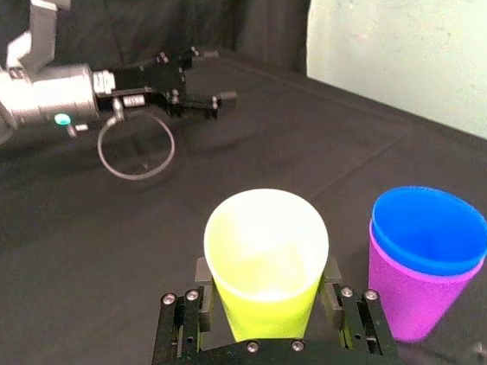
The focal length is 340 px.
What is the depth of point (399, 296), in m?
0.204
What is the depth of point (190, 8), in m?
0.789
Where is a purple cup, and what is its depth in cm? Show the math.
Pixel: (410, 295)
Opposite edges: (370, 221), (460, 294)
Size in the image = sqrt((460 - 370)**2 + (294 - 221)**2) = 116 px
Actual size ~ 6.4 cm
Depth = focal length * actual size / size in the image = 340 * 6.4 / 116 = 18.8 cm
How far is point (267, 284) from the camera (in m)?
0.195
